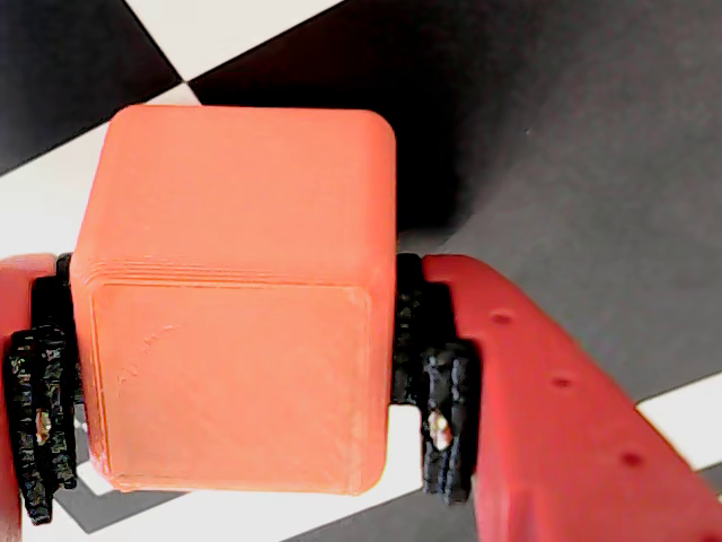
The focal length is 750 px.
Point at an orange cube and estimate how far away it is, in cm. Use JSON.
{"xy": [234, 273], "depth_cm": 10.3}
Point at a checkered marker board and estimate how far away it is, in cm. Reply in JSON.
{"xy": [557, 124], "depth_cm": 14.4}
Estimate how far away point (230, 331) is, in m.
0.107
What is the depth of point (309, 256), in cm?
10.6
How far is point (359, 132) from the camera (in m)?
0.123
